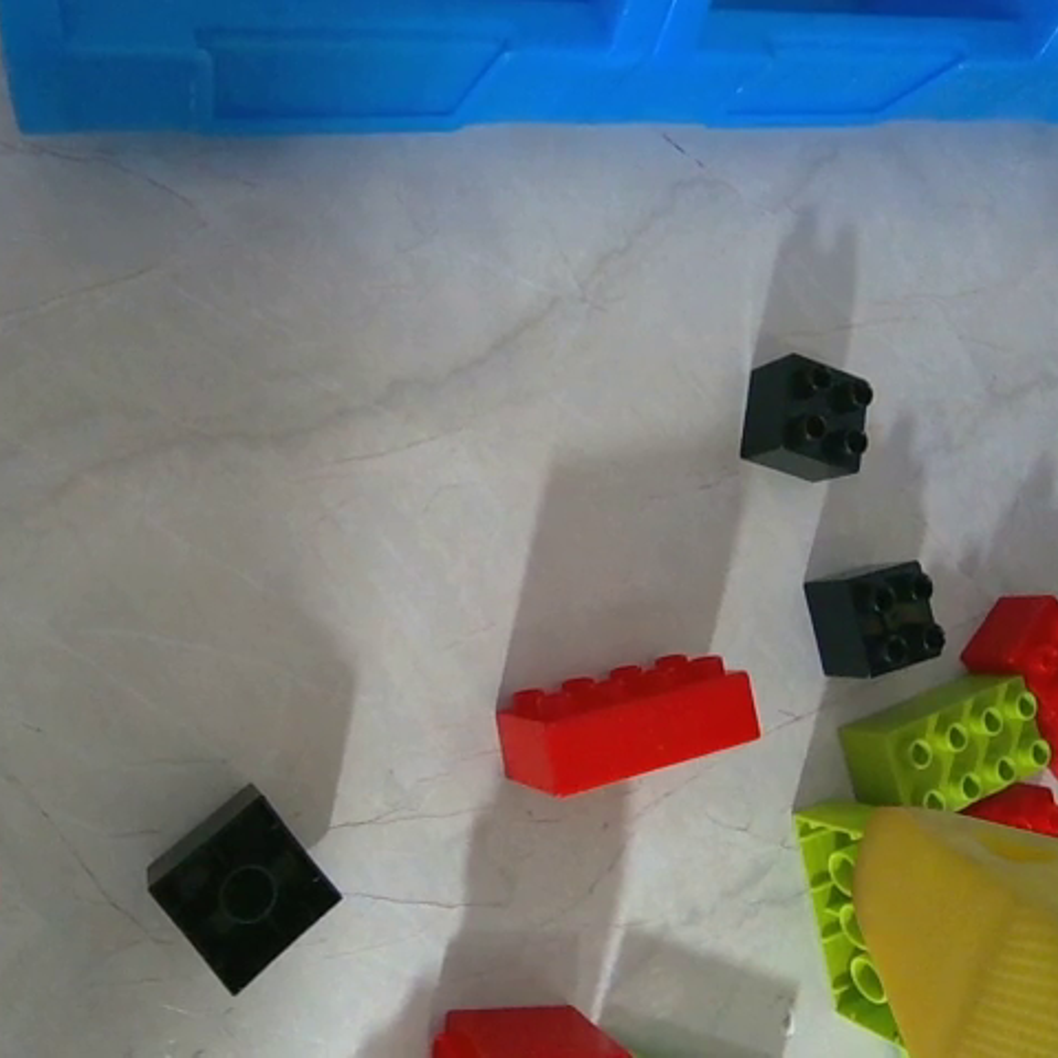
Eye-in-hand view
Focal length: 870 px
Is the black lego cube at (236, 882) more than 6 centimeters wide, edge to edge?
no
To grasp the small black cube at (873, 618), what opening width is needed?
Best guess: 3.6 centimeters.
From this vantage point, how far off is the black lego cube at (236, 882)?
About 19.7 centimeters.
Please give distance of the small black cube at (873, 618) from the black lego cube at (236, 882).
Roughly 20.3 centimeters in a straight line.
